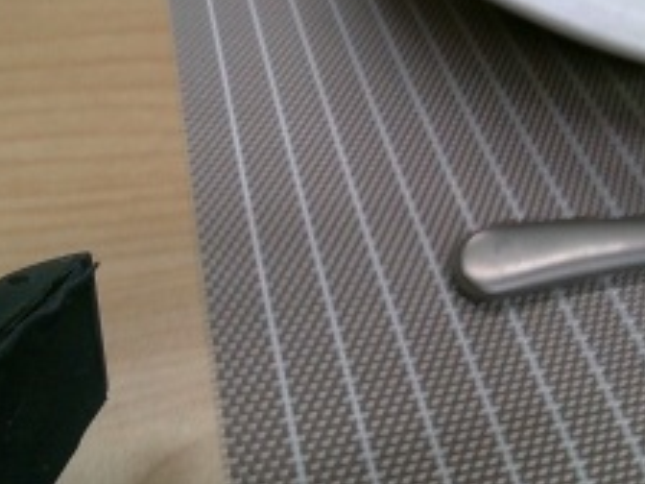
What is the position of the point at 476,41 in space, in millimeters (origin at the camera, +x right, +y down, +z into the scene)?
(49, -63, 196)

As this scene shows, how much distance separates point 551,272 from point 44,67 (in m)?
0.146

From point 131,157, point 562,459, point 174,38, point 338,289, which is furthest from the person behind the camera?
point 174,38

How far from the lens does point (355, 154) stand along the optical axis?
164mm

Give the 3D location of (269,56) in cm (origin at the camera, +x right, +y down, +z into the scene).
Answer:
(-1.6, -5.5, 18.6)

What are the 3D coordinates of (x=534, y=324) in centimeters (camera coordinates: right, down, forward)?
(4.7, 1.8, 13.7)

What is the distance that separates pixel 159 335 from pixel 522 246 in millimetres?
82

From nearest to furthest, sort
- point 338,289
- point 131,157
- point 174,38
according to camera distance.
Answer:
point 338,289, point 131,157, point 174,38

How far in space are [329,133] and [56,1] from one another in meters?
0.099

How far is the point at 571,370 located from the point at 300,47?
0.393ft

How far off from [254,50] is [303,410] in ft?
0.366

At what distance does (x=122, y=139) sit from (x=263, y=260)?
0.053 meters

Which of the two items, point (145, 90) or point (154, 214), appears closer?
point (154, 214)

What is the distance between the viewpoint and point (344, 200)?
0.155 metres

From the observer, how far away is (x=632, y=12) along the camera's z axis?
195mm

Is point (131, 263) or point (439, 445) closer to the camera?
point (439, 445)

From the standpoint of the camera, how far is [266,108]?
0.566 ft

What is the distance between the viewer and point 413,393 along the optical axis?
0.126 meters

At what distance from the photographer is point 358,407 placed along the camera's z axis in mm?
123

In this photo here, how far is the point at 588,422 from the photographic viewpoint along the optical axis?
0.124m

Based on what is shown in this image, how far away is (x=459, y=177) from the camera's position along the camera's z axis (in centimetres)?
16.1

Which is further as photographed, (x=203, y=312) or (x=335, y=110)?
(x=335, y=110)

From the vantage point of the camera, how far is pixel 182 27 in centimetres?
19.1
